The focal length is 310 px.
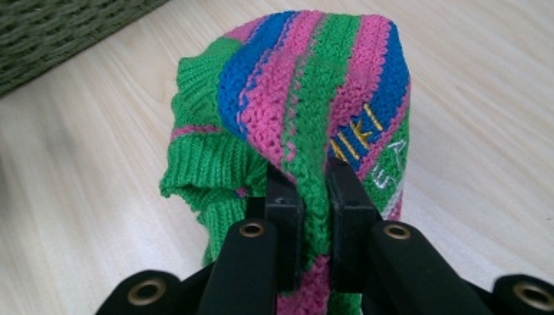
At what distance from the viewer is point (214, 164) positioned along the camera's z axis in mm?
117

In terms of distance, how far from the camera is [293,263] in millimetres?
77

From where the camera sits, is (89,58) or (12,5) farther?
(89,58)

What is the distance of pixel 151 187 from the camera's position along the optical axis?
0.762ft

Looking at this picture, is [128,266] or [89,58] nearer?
[128,266]

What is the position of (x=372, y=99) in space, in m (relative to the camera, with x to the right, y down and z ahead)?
(0.033, -0.020, 0.110)

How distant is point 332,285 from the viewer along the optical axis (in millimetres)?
79

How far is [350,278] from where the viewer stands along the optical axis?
0.077 meters

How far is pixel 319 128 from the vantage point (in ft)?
0.303

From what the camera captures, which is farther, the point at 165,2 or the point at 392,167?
the point at 165,2

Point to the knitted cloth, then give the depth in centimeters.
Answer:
(309,98), 9.3 centimeters

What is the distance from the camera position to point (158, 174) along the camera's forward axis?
23.6cm

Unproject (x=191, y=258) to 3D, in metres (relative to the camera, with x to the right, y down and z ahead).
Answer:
(-0.057, 0.067, 0.208)

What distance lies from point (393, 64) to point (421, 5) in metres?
0.196

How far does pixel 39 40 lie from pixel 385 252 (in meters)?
0.333

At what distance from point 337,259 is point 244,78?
5.7cm

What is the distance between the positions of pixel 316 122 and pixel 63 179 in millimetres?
240

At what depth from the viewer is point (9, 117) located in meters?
0.280
